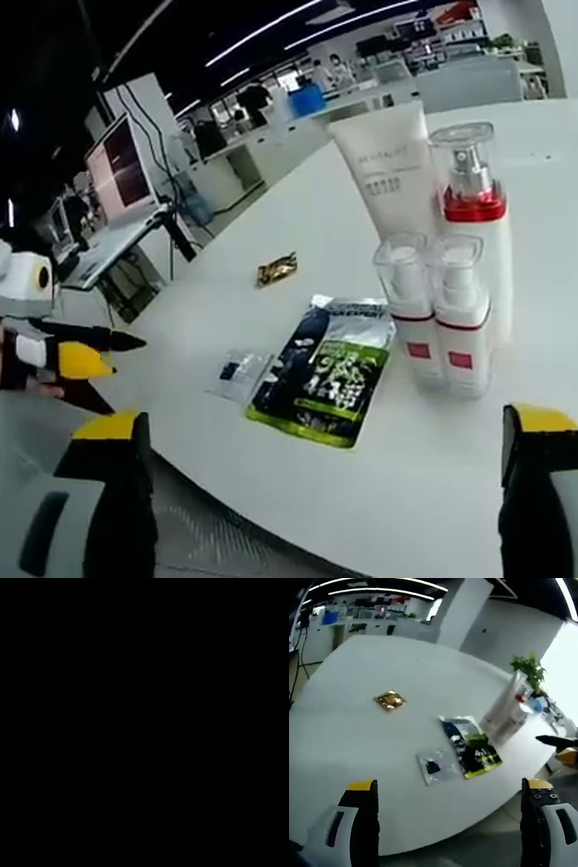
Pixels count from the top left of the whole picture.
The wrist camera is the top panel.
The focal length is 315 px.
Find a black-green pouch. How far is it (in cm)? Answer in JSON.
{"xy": [325, 365], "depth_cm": 27.0}
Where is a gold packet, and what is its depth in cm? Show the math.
Position in the image: (276, 269)
Opposite edges: (257, 279), (297, 262)
Size in pixels = √((297 − 257)² + (279 − 262)²) = 43 px
Real size ≈ 6.5 cm
Depth = focal length × real size ÷ size in pixels = 315 × 6.5 ÷ 43 = 47.6 cm
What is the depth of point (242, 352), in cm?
33.7
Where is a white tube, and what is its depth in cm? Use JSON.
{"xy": [384, 161], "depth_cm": 17.7}
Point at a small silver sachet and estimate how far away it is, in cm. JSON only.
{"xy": [241, 370], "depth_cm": 31.3}
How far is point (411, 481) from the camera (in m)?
0.163
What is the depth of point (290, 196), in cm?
73.0
